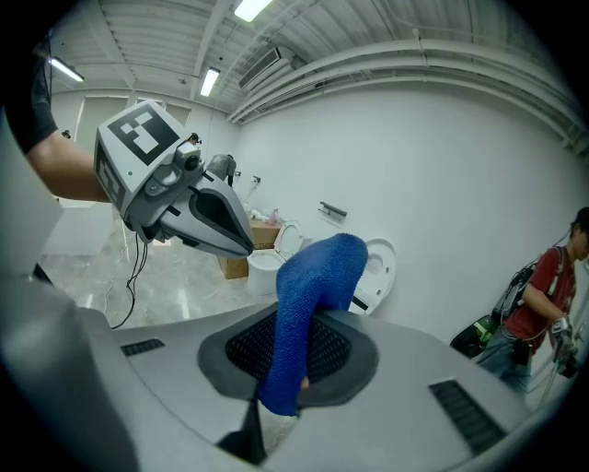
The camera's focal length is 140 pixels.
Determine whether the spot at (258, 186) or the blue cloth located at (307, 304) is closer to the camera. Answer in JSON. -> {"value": "blue cloth located at (307, 304)"}
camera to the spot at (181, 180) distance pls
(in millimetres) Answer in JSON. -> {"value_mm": 116}
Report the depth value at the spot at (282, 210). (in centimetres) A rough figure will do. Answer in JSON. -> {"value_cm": 207}
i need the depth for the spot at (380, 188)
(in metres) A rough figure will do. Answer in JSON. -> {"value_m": 1.10}
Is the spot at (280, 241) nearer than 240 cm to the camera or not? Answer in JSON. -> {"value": true}
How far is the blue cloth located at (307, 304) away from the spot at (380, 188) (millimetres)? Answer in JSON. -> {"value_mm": 1361}
